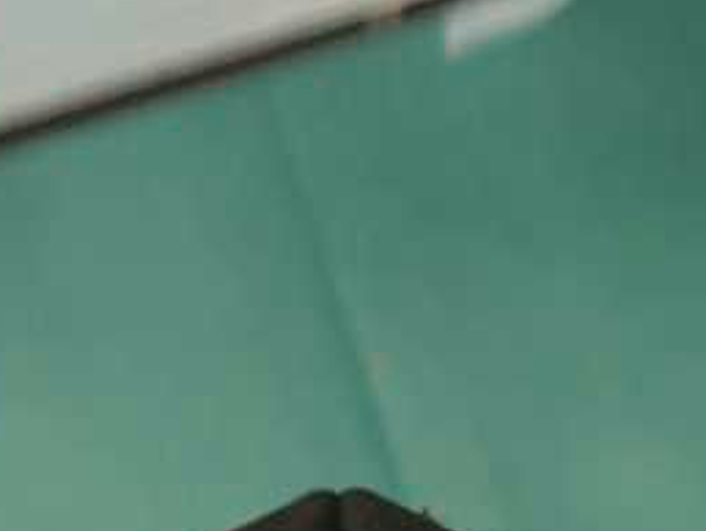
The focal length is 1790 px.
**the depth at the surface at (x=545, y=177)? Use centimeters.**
30.2

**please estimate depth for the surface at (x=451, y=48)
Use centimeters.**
30.2

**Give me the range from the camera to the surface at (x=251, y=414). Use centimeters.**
30.0

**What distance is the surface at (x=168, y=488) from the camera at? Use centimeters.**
30.0

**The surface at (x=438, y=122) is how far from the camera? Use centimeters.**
30.2

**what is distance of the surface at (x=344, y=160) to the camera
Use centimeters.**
30.2

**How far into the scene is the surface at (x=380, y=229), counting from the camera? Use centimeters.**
30.1

